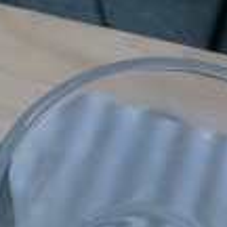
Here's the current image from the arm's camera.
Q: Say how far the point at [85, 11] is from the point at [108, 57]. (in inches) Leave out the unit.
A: 37
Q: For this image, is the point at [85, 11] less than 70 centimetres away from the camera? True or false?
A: false
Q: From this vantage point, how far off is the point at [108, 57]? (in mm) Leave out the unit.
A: 310
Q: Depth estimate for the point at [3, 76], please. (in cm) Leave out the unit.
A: 30
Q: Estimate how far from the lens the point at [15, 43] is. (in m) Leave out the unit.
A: 0.32
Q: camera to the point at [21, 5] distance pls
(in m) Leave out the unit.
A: 1.23
